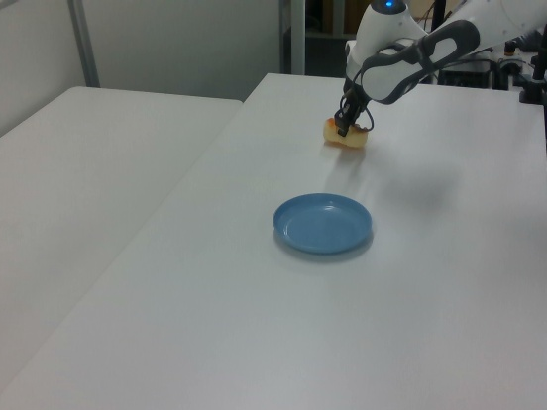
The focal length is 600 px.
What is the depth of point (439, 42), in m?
1.053
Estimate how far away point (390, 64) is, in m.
1.136
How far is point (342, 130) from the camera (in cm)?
146.4
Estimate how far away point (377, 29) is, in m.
1.203
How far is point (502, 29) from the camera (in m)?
1.002
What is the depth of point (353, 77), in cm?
131.9
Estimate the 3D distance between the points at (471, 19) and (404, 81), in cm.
16.2
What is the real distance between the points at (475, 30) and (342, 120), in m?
0.417
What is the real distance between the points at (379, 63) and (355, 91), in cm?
19.5
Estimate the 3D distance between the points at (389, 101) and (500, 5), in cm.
26.7
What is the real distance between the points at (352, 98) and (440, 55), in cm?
31.7
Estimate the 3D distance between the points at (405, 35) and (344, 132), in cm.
32.2
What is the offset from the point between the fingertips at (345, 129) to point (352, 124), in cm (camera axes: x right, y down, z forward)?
1.6, -1.2, -0.4
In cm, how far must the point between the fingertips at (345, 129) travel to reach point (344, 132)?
2.7
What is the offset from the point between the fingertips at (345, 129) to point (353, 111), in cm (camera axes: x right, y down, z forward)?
0.2, -2.6, -8.8
